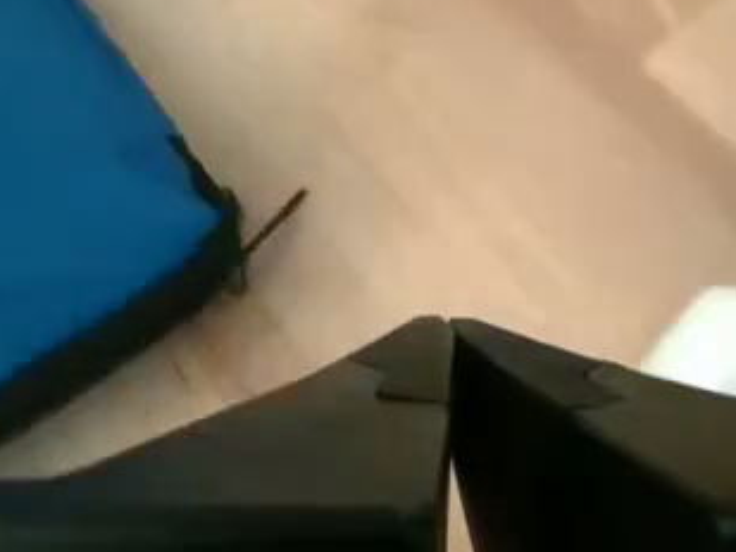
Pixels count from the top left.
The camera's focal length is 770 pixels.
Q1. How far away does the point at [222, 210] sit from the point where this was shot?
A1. Somewhere near 0.184 m.

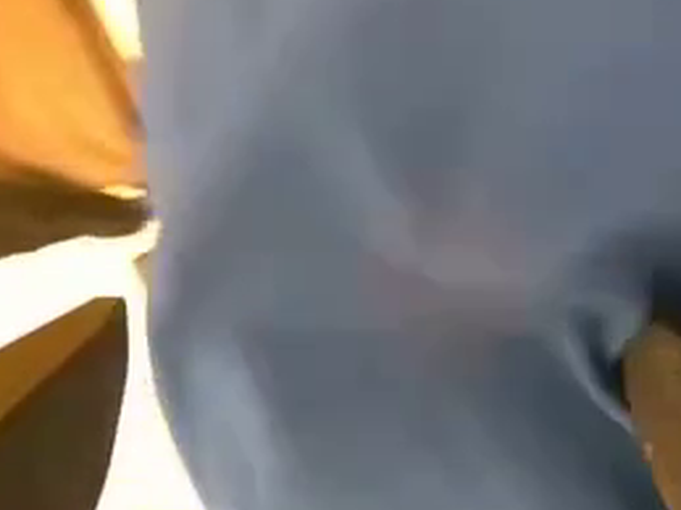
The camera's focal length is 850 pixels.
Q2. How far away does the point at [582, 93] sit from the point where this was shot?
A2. Somewhere near 0.095 m.

